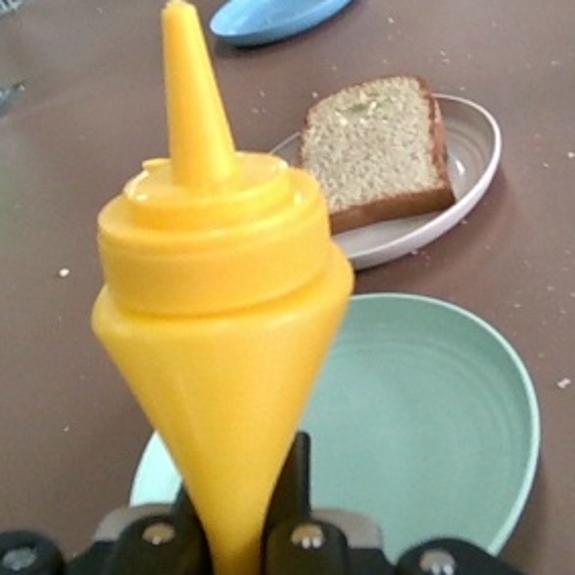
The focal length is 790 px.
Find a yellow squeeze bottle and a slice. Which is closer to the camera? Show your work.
Yellow squeeze bottle: at (226, 295), depth ≈ 11.8 cm
Slice: at (374, 149), depth ≈ 55.8 cm
Depths: 11.8 < 55.8
Closer: yellow squeeze bottle
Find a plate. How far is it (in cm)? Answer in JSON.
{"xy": [419, 423], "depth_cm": 37.8}
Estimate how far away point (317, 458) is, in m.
0.385
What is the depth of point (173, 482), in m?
0.395
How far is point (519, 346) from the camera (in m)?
0.403
